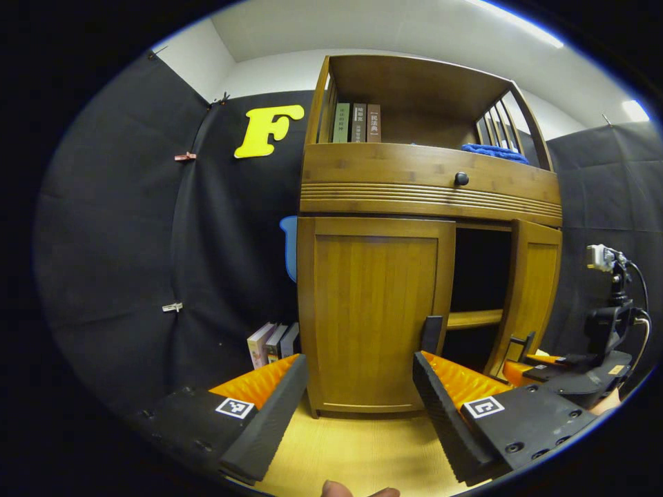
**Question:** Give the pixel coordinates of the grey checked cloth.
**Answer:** This photo doesn't show any grey checked cloth.

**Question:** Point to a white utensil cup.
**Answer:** This photo doesn't show any white utensil cup.

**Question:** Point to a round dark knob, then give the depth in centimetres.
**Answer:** (461, 179), 32 centimetres

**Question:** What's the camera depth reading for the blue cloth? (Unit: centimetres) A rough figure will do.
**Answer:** 38 centimetres

